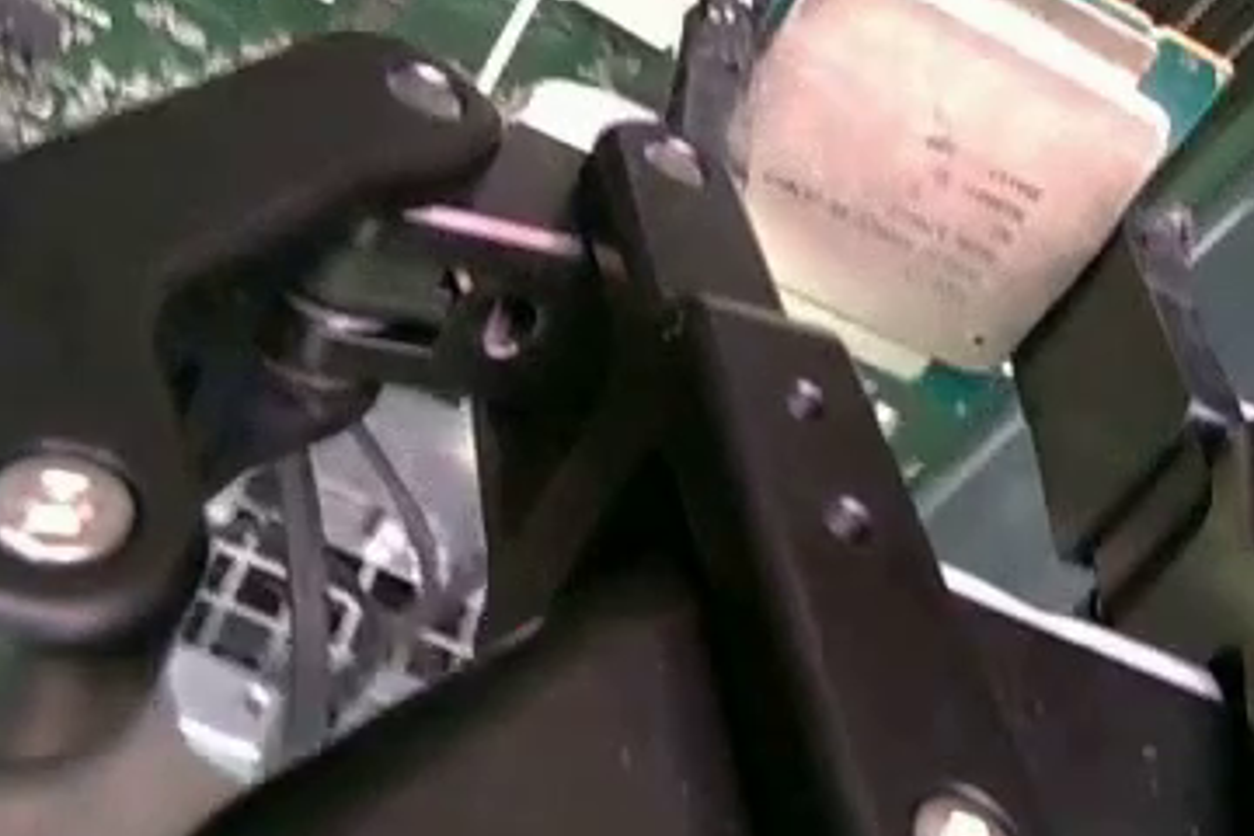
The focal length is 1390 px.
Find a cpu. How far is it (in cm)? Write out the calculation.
Position in the image: (945, 158)
Opposite edges: (765, 47), (1104, 241)
Apparent size = sqrt((1104 - 765)^2 + (241 - 47)^2) = 391 px
Real size ≈ 4.3 cm
Distance from the camera = focal length * real size / apparent size = 1390 * 4.3 / 391 = 15.3 cm
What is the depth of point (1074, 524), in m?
0.14
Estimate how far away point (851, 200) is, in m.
0.15
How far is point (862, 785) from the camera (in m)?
0.06
